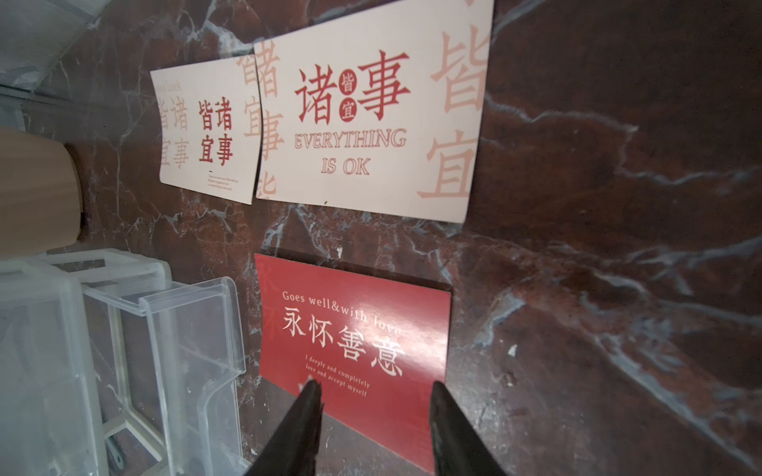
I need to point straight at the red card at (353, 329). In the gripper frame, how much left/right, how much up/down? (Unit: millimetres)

left 13 mm; down 34 mm

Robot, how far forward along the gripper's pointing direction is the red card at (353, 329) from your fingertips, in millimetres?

about 63 mm

